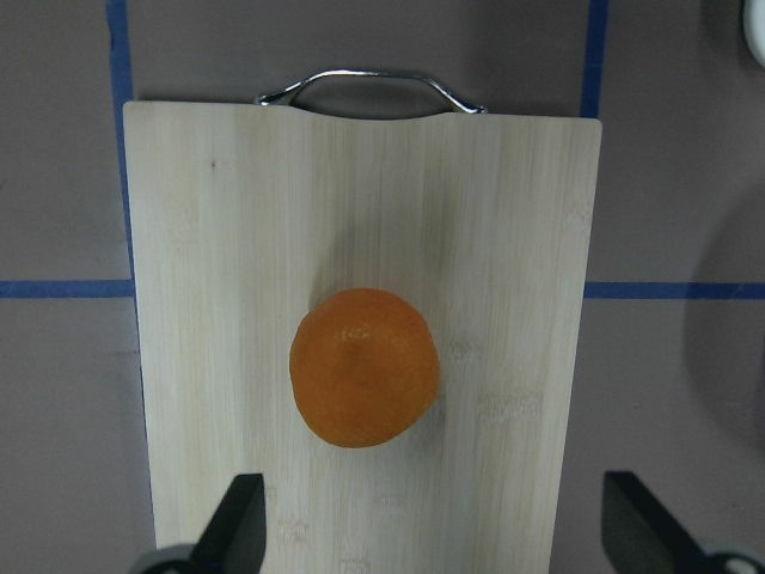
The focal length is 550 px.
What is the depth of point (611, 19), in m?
0.263
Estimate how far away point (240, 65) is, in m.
0.258
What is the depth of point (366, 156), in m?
0.266
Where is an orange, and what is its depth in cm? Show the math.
Location: (362, 353)
Edge pixels: (338, 294), (387, 440)
Size in the image = √((387 - 338)² + (440 - 294)²) = 154 px
Real size ≈ 6.8 cm
Distance = focal length × real size / size in the image = 550 × 6.8 / 154 = 24.3 cm
